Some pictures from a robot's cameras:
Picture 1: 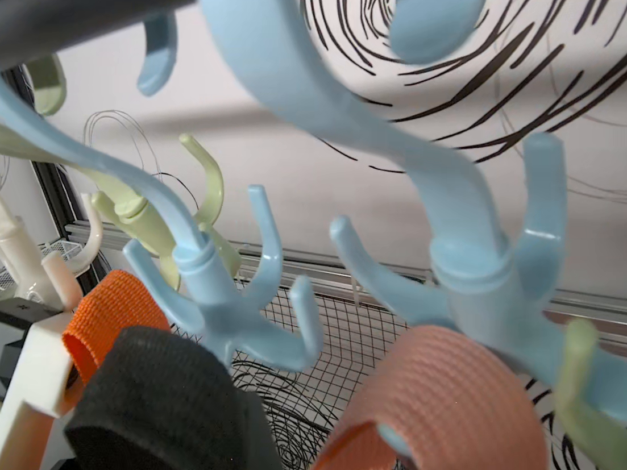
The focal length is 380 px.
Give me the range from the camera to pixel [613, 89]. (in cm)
31.2 centimeters
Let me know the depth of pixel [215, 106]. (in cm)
45.3 centimeters
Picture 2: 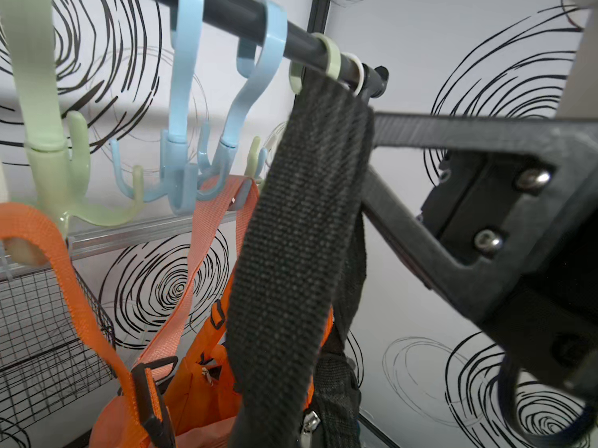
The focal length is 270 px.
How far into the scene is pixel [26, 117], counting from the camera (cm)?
9.7 centimeters
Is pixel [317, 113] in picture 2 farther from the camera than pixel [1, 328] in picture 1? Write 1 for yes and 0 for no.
0
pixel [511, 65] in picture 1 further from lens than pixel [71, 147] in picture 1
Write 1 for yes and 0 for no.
1
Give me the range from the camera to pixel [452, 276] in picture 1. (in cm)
9.3 centimeters
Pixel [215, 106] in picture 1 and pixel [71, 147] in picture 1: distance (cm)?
41.0 centimeters
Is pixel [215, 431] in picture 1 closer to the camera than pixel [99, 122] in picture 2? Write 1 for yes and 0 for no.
1
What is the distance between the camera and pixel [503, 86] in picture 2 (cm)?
50.0 centimeters
